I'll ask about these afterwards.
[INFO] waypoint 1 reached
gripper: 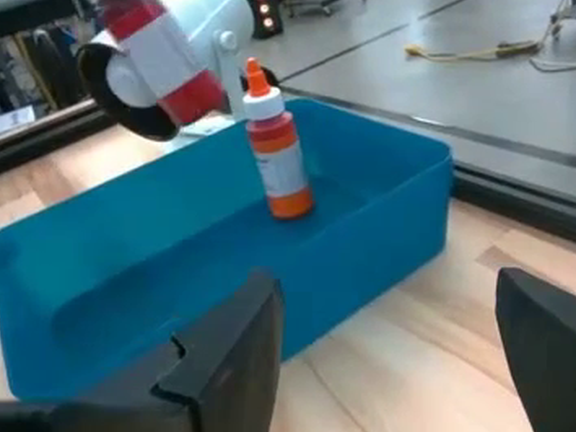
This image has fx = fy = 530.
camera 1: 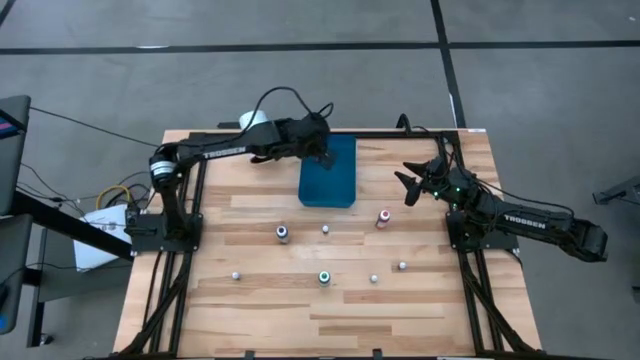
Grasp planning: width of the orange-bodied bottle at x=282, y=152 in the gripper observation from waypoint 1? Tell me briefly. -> Looks like 1.4 inches.
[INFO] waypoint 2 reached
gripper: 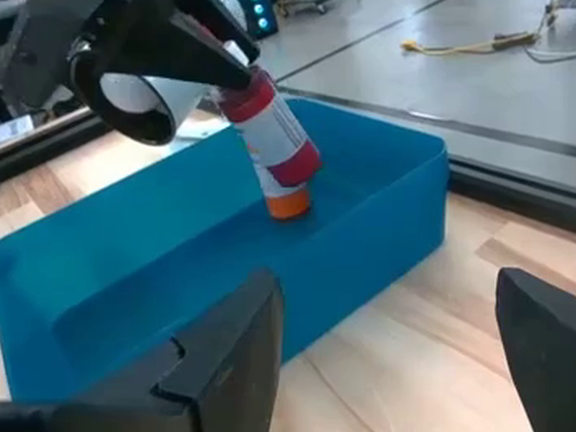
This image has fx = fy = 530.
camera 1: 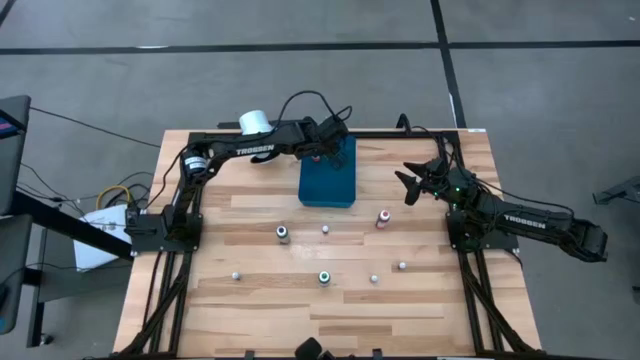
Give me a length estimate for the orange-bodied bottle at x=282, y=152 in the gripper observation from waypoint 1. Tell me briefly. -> My estimate is 4.8 inches.
